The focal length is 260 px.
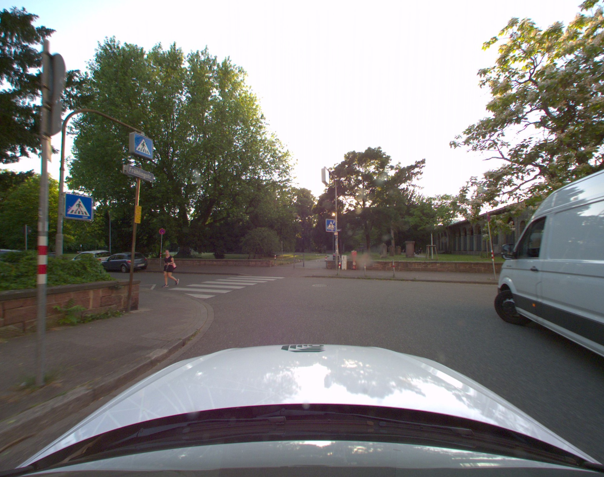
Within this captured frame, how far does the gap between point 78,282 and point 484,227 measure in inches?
702

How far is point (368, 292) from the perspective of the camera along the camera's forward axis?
846 cm

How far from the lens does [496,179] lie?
1310 centimetres

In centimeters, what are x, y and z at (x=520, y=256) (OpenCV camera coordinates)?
(410, 34, 490)

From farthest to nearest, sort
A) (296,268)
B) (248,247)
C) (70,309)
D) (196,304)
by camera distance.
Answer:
(248,247) → (296,268) → (196,304) → (70,309)

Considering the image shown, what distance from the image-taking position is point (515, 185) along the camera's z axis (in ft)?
41.2

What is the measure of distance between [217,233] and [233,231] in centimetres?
142

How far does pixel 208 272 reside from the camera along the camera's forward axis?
17.5 m

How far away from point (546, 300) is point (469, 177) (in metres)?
13.1

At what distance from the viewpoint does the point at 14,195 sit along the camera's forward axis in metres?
33.4

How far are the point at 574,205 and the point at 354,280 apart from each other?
28.3 feet

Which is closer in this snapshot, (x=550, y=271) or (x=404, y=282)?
(x=550, y=271)

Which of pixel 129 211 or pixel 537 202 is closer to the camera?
pixel 537 202

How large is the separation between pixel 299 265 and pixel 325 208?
15429 mm

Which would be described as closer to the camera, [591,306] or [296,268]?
[591,306]

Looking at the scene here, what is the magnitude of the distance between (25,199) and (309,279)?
43438mm

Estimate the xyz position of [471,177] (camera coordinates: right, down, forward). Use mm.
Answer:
(9593, -3396, 14953)

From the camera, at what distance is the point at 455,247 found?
51920 mm

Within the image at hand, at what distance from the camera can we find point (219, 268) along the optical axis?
751 inches

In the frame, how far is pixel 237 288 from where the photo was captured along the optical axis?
10.1 meters

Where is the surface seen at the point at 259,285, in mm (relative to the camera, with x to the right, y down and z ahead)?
(-1770, 1923, 10596)

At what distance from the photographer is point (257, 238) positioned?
20957 millimetres

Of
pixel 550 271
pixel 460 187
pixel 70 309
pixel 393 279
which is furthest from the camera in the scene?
pixel 460 187
